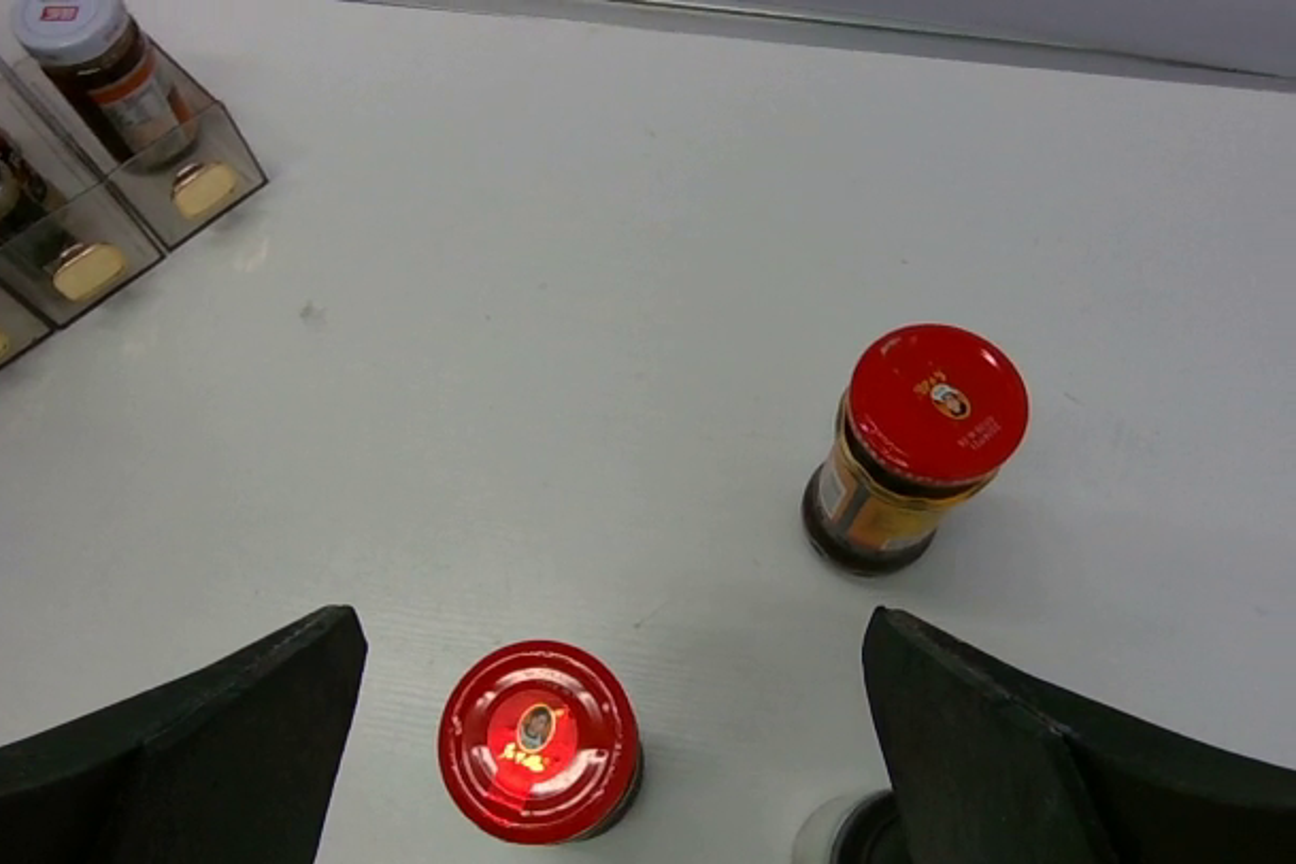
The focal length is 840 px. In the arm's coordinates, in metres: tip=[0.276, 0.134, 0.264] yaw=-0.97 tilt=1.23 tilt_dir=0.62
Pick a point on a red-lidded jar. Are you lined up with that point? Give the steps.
Red-lidded jar: pixel (541, 754)
Spot straight below the gripper: (637, 721)
Gap right in the image ~ -0.031 m
Gap up in the image ~ -0.010 m
Image right, in the arm's axes = (cos(yaw), sin(yaw)) = (cos(-0.97), sin(-0.97)) = (0.565, -0.825)
Image up, in the arm's axes = (-sin(yaw), cos(yaw)) = (0.825, 0.565)
Move = gap right * image right + gap up * image up = -0.031 * (0.565, -0.825) + (-0.010) * (0.825, 0.565) = (-0.026, 0.020) m
Target = tip + move = (0.276, 0.134) + (-0.026, 0.020) = (0.250, 0.154) m
Length of the move = sqrt((-0.026)**2 + 0.020**2) = 0.033 m
Lined up (within 0.02 m)? 0.033 >= 0.02, so no
